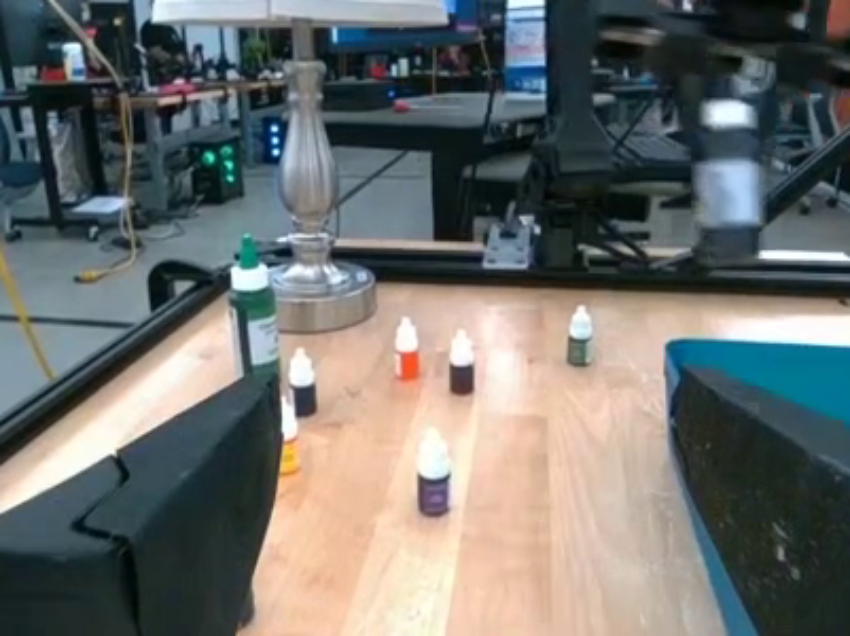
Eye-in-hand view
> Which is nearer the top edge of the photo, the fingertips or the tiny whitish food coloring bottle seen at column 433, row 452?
the fingertips
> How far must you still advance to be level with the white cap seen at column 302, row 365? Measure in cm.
33.9
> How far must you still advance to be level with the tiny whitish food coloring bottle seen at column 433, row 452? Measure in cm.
22.7
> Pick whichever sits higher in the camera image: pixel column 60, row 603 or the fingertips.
the fingertips
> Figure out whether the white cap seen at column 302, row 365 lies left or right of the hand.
left
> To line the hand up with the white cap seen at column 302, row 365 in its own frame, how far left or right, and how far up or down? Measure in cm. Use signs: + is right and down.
[-8.7, 17.9]
